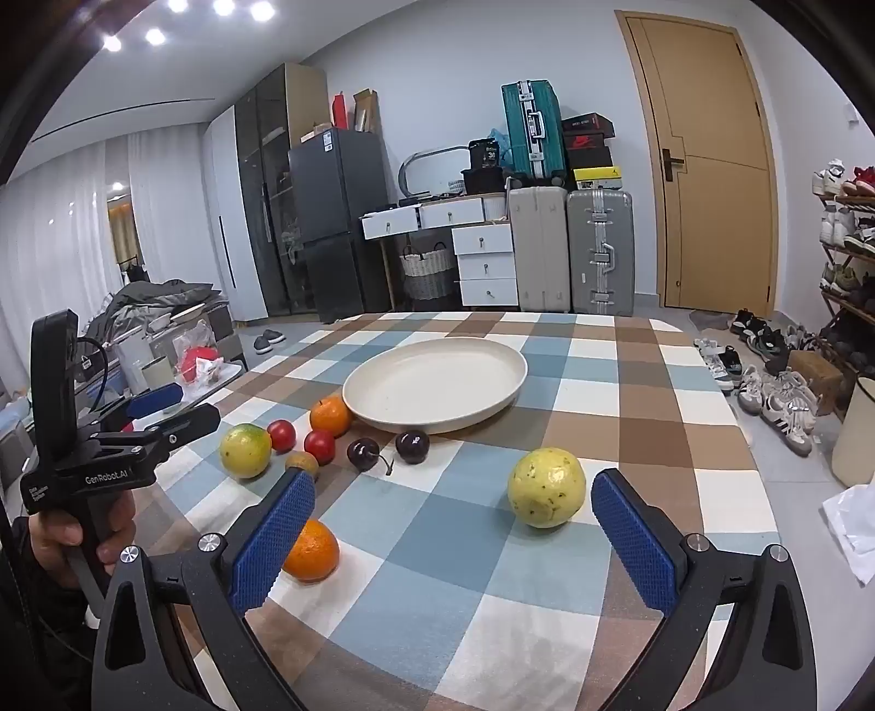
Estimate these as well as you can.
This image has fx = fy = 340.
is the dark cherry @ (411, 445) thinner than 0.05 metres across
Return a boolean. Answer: True
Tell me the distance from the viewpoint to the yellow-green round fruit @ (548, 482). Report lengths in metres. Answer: 0.201 metres.
